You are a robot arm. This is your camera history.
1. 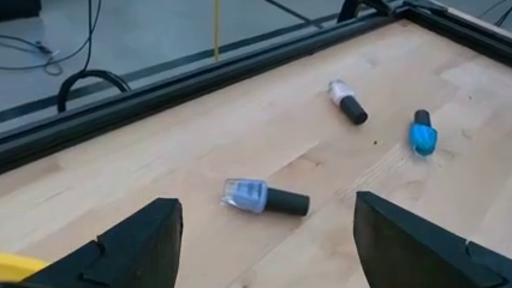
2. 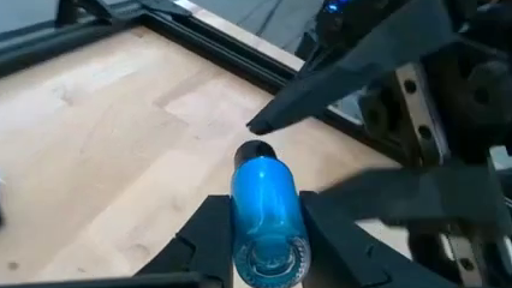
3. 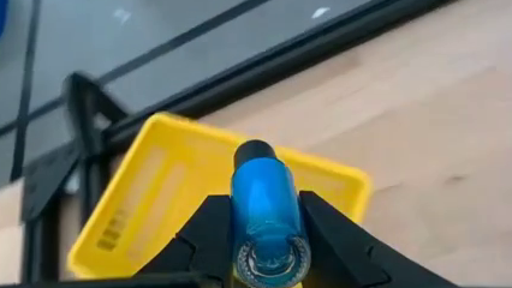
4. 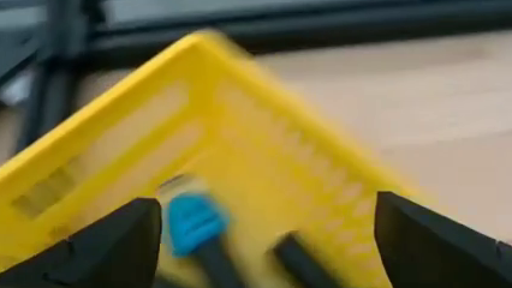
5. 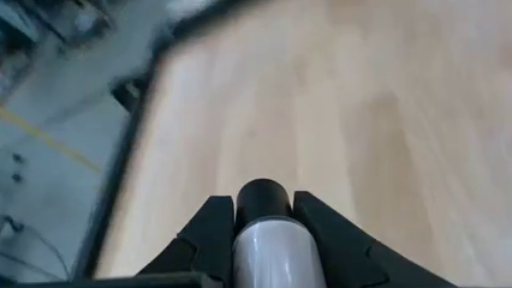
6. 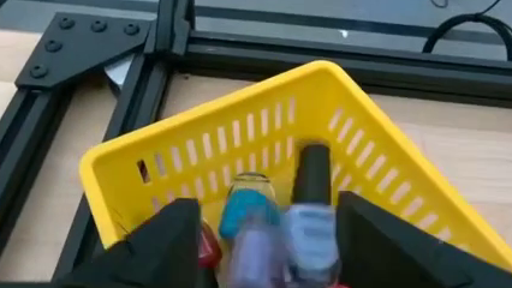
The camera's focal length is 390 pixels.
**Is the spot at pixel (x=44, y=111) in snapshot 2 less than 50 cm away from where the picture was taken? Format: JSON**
{"answer": true}

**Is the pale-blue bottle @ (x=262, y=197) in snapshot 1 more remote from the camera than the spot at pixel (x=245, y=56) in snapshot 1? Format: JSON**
{"answer": false}

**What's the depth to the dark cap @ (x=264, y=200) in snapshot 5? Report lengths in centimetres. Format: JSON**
{"answer_cm": 9.6}

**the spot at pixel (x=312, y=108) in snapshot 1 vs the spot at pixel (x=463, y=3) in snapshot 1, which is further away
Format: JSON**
{"answer": "spot at pixel (x=463, y=3) in snapshot 1"}

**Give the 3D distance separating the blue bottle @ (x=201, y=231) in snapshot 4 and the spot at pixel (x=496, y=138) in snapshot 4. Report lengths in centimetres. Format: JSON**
{"answer_cm": 14.6}

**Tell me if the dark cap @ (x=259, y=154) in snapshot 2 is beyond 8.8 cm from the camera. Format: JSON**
{"answer": true}

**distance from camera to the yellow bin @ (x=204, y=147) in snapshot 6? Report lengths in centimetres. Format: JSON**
{"answer_cm": 16.1}

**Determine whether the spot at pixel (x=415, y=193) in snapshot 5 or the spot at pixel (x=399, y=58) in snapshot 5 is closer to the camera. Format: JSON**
{"answer": "spot at pixel (x=415, y=193) in snapshot 5"}

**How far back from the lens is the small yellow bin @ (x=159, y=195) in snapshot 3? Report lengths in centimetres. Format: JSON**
{"answer_cm": 27.7}

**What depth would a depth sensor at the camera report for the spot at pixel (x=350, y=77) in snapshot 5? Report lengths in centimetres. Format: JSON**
{"answer_cm": 38.0}

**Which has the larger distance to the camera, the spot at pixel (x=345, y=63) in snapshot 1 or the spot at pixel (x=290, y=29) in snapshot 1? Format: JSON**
{"answer": "spot at pixel (x=290, y=29) in snapshot 1"}

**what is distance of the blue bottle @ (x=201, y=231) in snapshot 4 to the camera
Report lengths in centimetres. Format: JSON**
{"answer_cm": 15.5}

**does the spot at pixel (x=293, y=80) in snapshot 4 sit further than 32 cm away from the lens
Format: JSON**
{"answer": false}

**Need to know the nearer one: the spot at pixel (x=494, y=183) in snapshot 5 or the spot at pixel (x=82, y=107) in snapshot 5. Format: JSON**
{"answer": "spot at pixel (x=494, y=183) in snapshot 5"}

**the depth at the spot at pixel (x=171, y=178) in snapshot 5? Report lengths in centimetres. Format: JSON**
{"answer_cm": 45.1}

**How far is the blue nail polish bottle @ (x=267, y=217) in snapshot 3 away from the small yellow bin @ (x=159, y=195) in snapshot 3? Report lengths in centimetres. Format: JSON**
{"answer_cm": 20.5}

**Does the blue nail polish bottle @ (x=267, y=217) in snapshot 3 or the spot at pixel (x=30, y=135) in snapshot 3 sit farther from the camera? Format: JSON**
{"answer": "spot at pixel (x=30, y=135) in snapshot 3"}

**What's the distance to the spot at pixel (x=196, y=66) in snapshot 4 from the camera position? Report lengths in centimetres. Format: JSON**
{"answer_cm": 16.0}

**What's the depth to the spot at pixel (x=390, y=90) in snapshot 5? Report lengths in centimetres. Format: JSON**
{"answer_cm": 34.3}

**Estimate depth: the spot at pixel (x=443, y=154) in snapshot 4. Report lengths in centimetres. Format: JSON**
{"answer_cm": 18.9}

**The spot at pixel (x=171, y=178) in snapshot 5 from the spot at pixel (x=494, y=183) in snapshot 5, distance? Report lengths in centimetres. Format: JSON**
{"answer_cm": 31.8}

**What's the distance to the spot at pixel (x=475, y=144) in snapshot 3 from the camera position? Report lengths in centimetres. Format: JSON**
{"answer_cm": 24.2}

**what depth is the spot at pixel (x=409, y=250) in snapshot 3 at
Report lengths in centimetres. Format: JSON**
{"answer_cm": 22.7}

